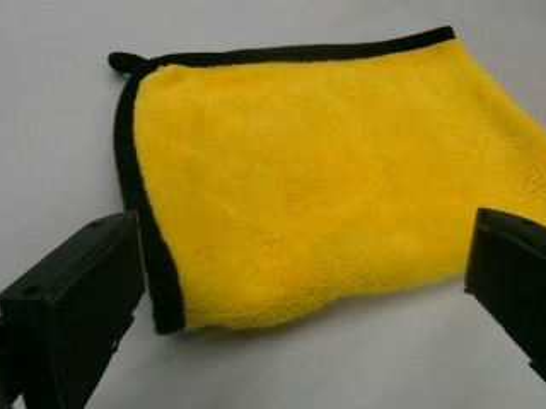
Give a pixel on a yellow cloth, and its distance along the optical axis in inches. If something is missing from the image, reply "none".
(348,171), 6.7 in

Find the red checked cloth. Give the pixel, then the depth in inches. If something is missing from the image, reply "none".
none

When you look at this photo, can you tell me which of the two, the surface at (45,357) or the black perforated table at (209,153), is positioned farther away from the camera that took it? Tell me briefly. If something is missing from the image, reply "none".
none

